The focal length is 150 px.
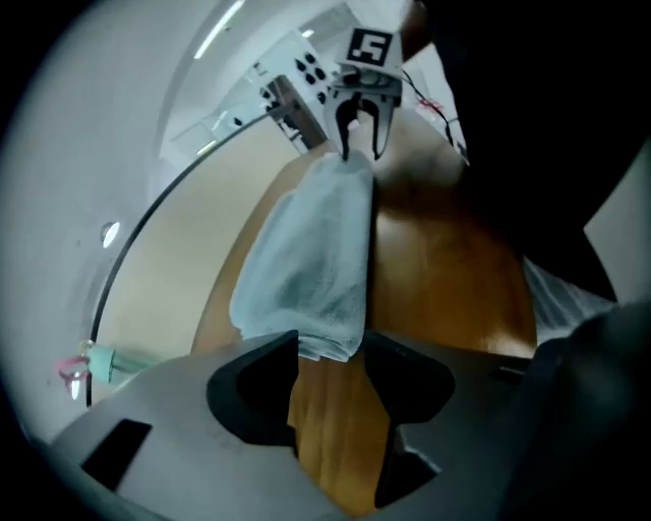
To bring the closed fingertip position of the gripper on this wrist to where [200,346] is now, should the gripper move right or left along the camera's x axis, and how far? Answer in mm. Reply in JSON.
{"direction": "left", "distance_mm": 318}

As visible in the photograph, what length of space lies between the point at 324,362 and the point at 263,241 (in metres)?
0.197

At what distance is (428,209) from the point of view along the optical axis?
0.521 ft

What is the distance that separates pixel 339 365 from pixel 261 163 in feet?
2.428

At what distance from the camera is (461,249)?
0.119 m

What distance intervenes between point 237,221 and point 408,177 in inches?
20.27

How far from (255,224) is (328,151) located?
34.4cm

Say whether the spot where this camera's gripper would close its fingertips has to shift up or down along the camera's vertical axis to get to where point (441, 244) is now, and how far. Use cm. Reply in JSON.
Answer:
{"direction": "up", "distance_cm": 6.7}

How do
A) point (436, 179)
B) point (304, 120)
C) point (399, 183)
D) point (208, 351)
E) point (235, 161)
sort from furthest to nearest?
point (304, 120)
point (235, 161)
point (208, 351)
point (399, 183)
point (436, 179)

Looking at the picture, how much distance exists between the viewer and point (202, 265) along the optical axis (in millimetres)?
371

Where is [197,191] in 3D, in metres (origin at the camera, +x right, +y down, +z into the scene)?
(-0.401, -0.204, 0.361)

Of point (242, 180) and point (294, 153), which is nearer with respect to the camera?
point (242, 180)

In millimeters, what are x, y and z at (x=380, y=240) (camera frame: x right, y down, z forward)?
(60, -21, 174)

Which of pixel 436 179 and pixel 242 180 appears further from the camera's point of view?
pixel 242 180

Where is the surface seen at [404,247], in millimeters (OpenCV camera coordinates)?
(80, -11, 153)

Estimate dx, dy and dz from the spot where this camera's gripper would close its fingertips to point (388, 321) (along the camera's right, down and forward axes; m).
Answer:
(0.044, 0.002, 0.016)

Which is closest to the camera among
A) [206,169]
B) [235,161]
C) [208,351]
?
[208,351]

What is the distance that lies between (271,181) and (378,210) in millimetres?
588

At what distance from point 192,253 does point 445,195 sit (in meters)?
0.566

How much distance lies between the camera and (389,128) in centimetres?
17.6

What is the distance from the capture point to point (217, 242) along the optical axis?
0.412 metres

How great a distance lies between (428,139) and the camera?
0.735ft

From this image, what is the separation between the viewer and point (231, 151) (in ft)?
1.477

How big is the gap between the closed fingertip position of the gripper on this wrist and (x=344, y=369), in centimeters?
5.0

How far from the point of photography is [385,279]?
0.484ft

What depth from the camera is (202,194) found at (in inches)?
14.79

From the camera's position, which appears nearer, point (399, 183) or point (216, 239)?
point (399, 183)
